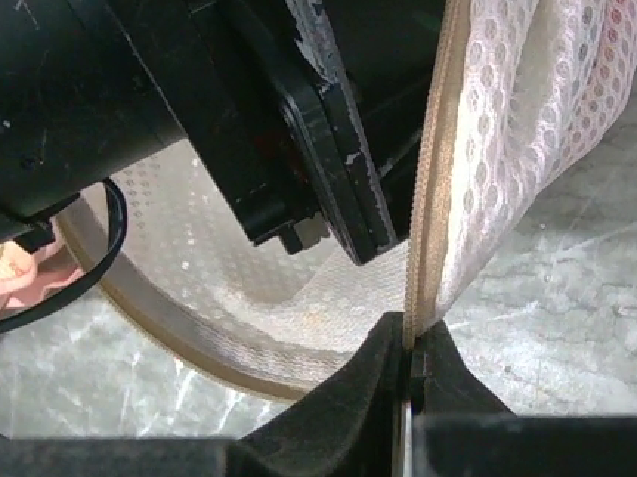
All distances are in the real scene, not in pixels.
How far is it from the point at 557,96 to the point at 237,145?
0.064m

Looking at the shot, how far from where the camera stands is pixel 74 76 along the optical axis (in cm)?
11.7

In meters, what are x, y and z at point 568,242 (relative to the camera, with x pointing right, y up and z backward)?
(0.087, -0.001, -0.212)

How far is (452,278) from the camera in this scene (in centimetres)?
12.2

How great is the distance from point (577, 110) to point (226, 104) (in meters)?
0.075

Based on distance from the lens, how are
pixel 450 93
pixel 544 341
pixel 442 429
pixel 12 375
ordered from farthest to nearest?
pixel 12 375 > pixel 544 341 > pixel 450 93 > pixel 442 429

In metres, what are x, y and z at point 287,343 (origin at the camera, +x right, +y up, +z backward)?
(-0.009, -0.032, -0.203)

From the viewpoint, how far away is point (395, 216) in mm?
140

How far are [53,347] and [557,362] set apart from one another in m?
0.307

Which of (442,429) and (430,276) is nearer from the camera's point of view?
(442,429)

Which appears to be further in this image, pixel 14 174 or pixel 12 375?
pixel 12 375

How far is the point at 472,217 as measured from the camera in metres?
0.118

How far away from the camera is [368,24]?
12.2 centimetres

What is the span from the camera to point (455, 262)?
12.0 cm

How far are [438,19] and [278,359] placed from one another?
11.3 cm

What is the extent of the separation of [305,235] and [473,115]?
4.8 cm

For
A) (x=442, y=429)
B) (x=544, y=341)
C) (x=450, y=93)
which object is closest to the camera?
(x=442, y=429)

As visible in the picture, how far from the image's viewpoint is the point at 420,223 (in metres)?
0.120

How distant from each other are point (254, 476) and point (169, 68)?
0.084 metres

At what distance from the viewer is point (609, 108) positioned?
0.147 m

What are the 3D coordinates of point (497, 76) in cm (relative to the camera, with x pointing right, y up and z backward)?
(3.3, 3.0, -11.6)

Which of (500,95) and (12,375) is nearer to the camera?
(500,95)

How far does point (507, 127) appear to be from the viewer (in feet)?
0.395
